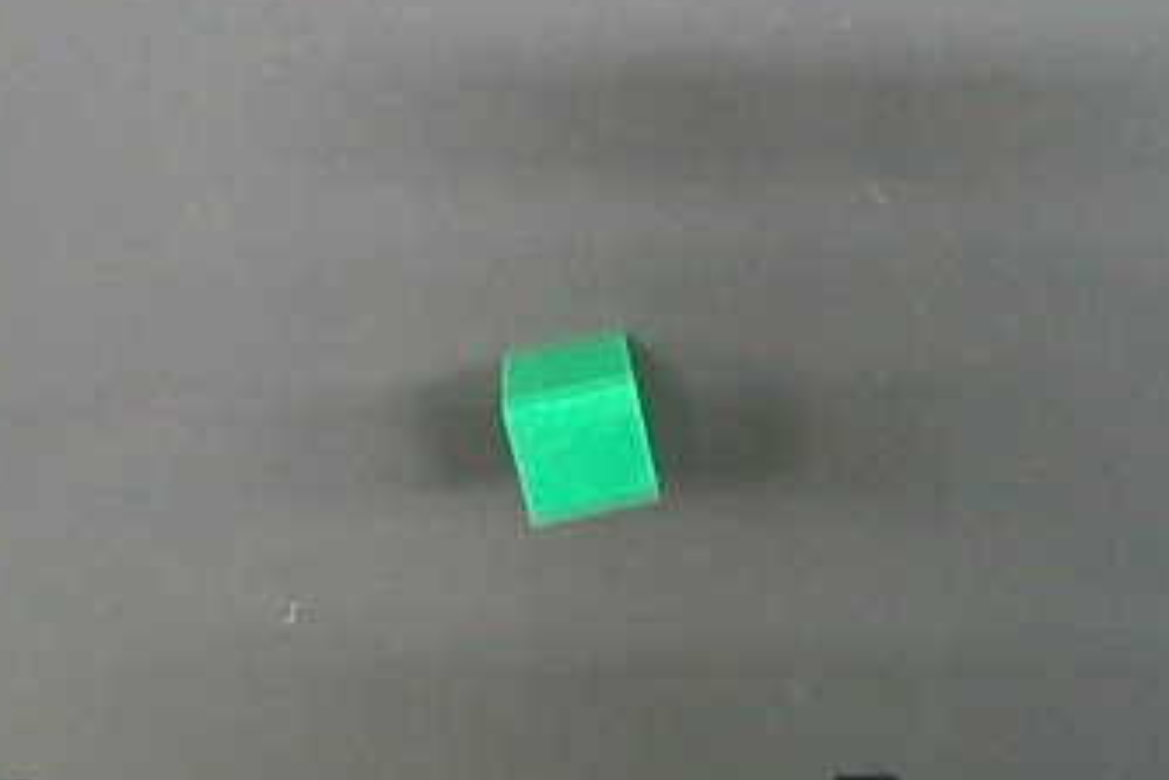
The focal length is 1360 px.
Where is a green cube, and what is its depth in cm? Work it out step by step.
Pixel: (572, 410)
Opposite edges: (558, 343), (593, 511)
Size in pixels = √((593 - 558)² + (511 - 343)²) = 172 px
Actual size ≈ 4.8 cm
Depth = focal length · actual size / size in pixels = 1360 · 4.8 / 172 = 38.0 cm
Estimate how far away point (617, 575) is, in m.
0.410
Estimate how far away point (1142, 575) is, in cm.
41.2
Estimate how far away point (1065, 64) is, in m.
0.355
